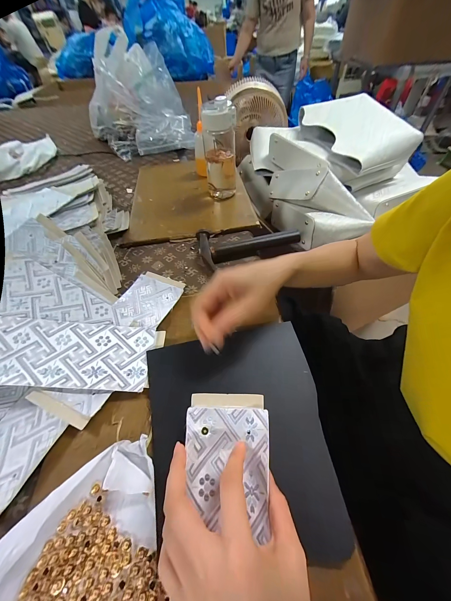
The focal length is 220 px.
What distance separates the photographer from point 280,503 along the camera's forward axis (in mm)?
195

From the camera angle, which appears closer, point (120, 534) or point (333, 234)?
point (120, 534)

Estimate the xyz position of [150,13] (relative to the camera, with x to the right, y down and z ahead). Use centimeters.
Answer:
(-50.1, -192.1, 149.8)

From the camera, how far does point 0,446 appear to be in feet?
0.88

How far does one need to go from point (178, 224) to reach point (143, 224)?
86 mm

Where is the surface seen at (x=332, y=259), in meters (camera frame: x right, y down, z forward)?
(0.166, -0.064, 0.348)

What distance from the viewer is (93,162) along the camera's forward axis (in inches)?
31.83

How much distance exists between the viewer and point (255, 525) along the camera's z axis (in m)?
0.20

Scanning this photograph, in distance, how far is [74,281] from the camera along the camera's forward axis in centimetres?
36.4

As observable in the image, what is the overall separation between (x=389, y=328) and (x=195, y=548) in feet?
4.52

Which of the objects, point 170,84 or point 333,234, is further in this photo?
point 170,84

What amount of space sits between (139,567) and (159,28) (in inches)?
95.64

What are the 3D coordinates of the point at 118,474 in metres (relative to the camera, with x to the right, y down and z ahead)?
(-0.110, 0.178, 0.229)

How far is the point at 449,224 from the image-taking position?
20.6 centimetres

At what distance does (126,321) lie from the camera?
0.34 metres

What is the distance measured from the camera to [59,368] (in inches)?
11.54

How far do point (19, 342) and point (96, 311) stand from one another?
98mm

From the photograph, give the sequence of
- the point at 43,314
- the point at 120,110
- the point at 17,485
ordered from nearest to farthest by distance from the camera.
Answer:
1. the point at 17,485
2. the point at 43,314
3. the point at 120,110

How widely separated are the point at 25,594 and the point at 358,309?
0.96 metres

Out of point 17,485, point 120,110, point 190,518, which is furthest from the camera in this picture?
point 120,110

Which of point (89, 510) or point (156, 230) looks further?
point (156, 230)

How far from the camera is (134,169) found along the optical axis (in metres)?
0.75

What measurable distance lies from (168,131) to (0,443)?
816 mm
